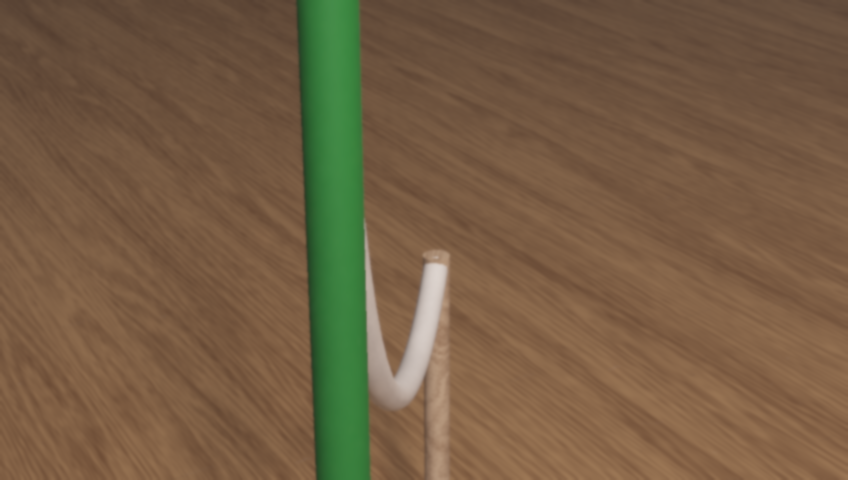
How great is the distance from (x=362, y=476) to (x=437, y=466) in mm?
271

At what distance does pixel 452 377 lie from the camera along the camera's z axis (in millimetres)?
995

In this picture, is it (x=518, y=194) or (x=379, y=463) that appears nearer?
(x=379, y=463)

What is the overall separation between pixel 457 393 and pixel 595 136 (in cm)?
54.6

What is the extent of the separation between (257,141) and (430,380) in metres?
0.751

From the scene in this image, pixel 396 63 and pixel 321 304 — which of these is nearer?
pixel 321 304

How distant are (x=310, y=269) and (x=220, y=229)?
790 millimetres

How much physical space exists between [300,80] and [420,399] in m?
0.550

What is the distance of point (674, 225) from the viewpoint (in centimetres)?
124.2

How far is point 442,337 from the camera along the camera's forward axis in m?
0.729

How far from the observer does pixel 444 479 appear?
0.762 meters

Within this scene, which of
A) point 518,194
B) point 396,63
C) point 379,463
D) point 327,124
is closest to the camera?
point 327,124

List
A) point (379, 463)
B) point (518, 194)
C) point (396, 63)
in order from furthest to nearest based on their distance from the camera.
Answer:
point (396, 63), point (518, 194), point (379, 463)

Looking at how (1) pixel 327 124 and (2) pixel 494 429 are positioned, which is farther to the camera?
(2) pixel 494 429

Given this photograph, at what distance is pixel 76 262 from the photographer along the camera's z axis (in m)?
1.178

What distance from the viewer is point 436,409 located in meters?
0.744

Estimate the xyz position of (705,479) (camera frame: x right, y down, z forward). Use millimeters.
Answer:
(169, 143, 874)

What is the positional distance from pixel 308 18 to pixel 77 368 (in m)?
0.637

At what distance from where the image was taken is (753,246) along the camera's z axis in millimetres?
1199

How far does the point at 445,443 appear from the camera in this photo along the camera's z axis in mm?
754

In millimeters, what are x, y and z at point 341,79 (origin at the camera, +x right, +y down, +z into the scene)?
(-25, -48, 434)

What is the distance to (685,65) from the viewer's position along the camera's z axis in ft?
5.539

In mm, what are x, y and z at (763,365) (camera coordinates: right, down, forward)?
(234, 87, 1008)
